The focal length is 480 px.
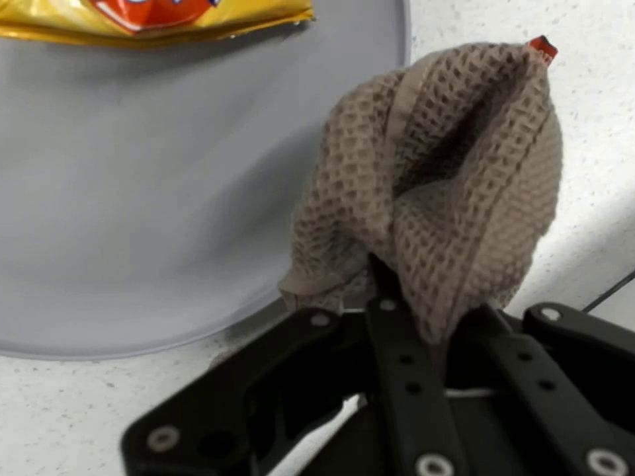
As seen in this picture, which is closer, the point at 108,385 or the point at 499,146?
the point at 499,146

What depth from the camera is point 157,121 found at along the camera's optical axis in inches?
8.25

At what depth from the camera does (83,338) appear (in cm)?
24.3

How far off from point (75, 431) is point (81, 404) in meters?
0.021

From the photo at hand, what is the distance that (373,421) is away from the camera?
0.089 metres

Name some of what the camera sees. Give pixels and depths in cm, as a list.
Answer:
- plate [104, 217]: 22.3 cm
- cloth [475, 217]: 11.7 cm

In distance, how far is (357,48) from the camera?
217mm

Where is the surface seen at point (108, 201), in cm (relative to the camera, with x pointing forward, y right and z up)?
(22.0, -9.6, 1.7)

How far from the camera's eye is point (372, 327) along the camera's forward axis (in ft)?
0.357

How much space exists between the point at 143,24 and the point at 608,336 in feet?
0.509

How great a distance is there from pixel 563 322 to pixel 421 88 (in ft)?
0.226

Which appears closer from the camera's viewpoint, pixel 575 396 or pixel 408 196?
pixel 575 396

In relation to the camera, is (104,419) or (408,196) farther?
(104,419)

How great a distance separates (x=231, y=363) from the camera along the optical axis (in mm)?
102

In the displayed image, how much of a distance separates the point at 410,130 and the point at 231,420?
90 mm

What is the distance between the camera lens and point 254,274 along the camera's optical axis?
26.0cm

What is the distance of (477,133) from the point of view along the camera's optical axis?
135mm

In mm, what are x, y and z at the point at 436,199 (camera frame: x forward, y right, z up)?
(133, 33, 11)
